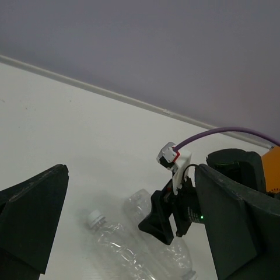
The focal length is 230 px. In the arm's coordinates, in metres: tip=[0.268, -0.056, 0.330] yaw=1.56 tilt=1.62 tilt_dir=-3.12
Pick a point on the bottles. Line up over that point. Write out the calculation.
Bottles: pixel (142, 207)
Going straight down, the gripper lands at: (54, 274)
Gap right in the image ≈ 0.155 m
Gap up in the image ≈ 0.149 m
Image right, in the arm's axes = (cos(yaw), sin(yaw)) = (cos(1.56), sin(1.56)) = (0.011, 1.000)
Image up, in the arm's axes = (-sin(yaw), cos(yaw)) = (-1.000, 0.011)
Move = gap right · image right + gap up · image up = 0.155 · (0.011, 1.000) + 0.149 · (-1.000, 0.011) = (-0.147, 0.157) m
New position = tip + move = (0.268, -0.056) + (-0.147, 0.157) = (0.121, 0.101) m
Distance to move = √((-0.147)² + 0.157²) = 0.215 m
Lined up before moving (within 0.02 m)? 0.215 ≥ 0.02, so no
